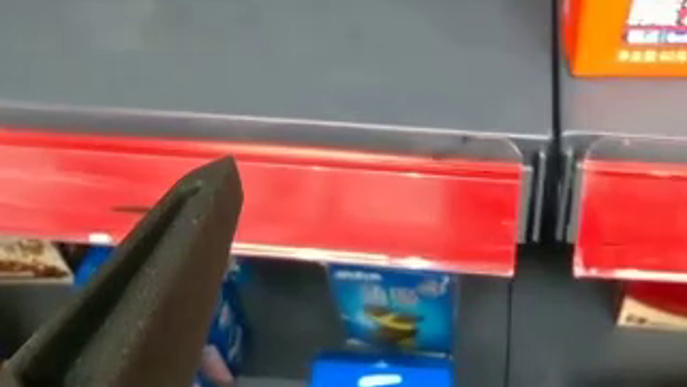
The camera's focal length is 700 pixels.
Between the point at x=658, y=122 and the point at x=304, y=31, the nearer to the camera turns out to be the point at x=658, y=122.
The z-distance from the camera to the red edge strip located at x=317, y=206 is 24.2 centimeters.
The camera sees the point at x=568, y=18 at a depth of 22.9 centimeters.
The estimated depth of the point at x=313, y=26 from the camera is 27.3 centimeters.
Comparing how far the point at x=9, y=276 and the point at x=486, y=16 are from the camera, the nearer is the point at x=486, y=16.
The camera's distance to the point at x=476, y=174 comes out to 22.3 centimeters.
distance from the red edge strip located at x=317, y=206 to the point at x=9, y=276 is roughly 57.3 centimeters
